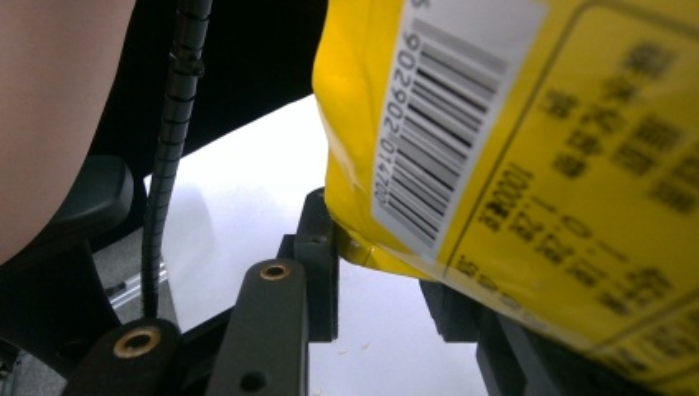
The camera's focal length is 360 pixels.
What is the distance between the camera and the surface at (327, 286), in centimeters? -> ~8.2 centimeters
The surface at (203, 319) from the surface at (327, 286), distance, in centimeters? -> ~20.1 centimeters
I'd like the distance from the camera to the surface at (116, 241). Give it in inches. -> ~45.4 inches
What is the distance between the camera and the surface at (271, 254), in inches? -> ~10.7 inches
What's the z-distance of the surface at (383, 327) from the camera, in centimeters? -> ~21.3 centimeters
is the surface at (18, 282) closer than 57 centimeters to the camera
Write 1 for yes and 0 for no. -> 1
